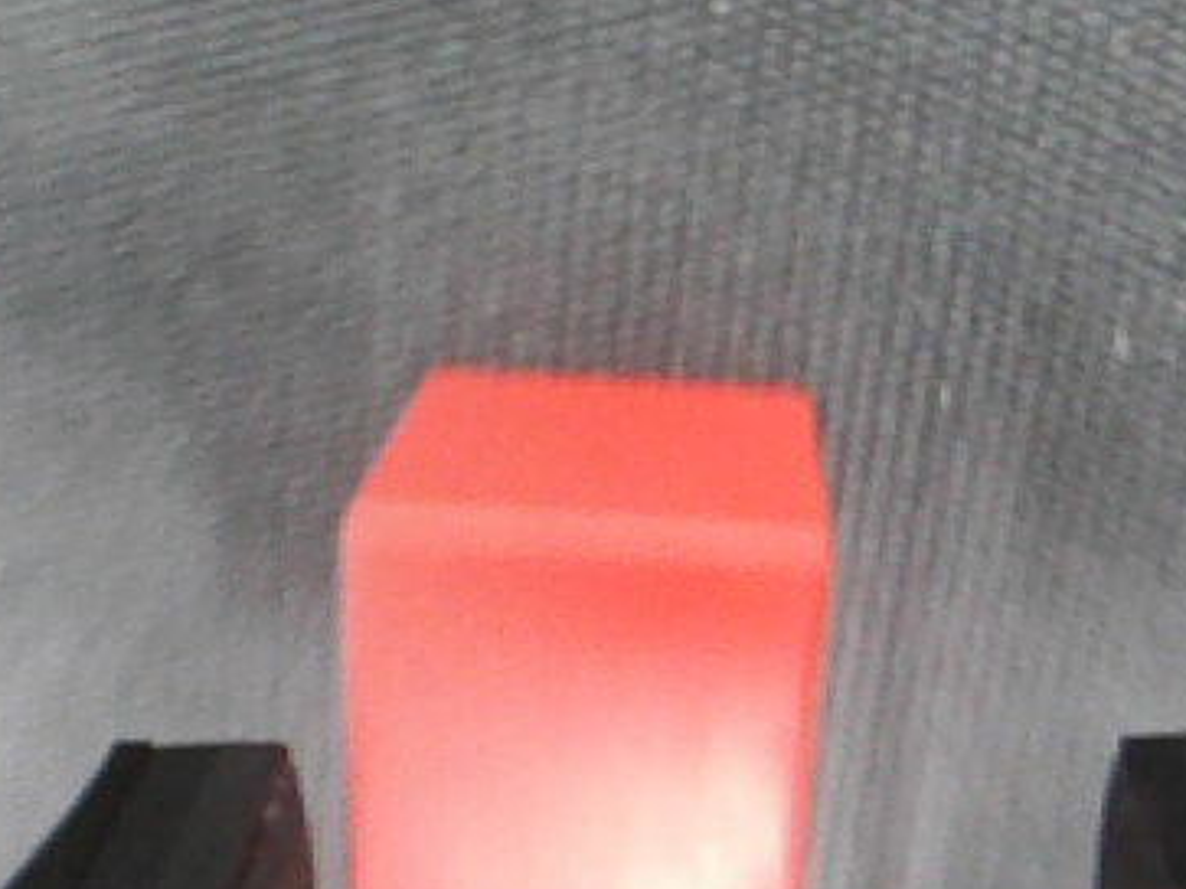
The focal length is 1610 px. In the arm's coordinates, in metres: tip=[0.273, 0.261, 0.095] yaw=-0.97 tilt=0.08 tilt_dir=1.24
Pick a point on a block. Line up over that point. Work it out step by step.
Block: at (583, 674)
Spot straight below the gripper: (686, 810)
Gap right in the picture ≈ -0.006 m
Gap up in the picture ≈ 0.015 m
Picture right, in the arm's axes = (cos(yaw), sin(yaw)) = (cos(-0.97), sin(-0.97)) = (0.565, -0.825)
Picture up, in the arm's axes = (-sin(yaw), cos(yaw)) = (0.825, 0.565)
Move = gap right × picture right + gap up × picture up = -0.006 × (0.565, -0.825) + 0.015 × (0.825, 0.565) = (0.009, 0.013) m
Target = tip + move = (0.273, 0.261) + (0.009, 0.013) = (0.282, 0.274) m
Length of the move = √(0.009² + 0.013²) = 0.016 m
Lined up already (within 0.02 m)? 0.016 < 0.02, so yes
